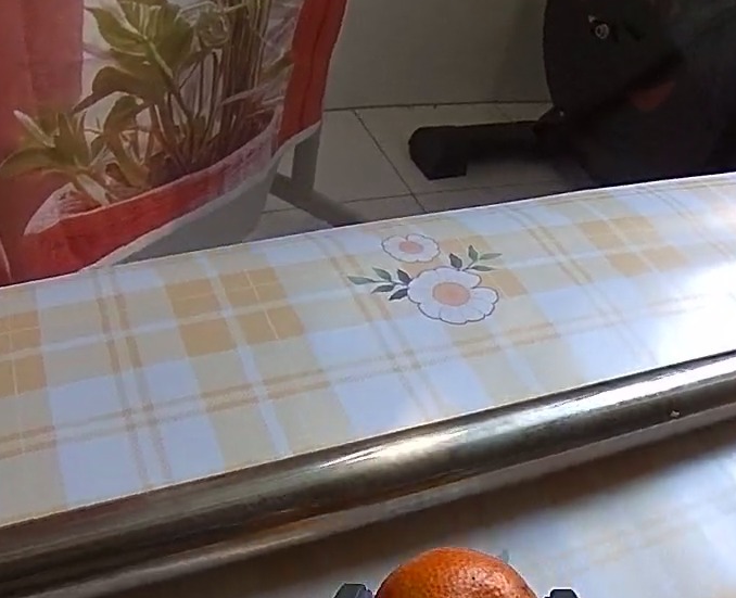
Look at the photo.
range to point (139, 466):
26.7 centimeters
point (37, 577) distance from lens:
20.7 centimeters
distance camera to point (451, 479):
25.5 centimeters
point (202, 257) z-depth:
36.5 centimeters
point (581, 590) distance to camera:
24.9 centimeters
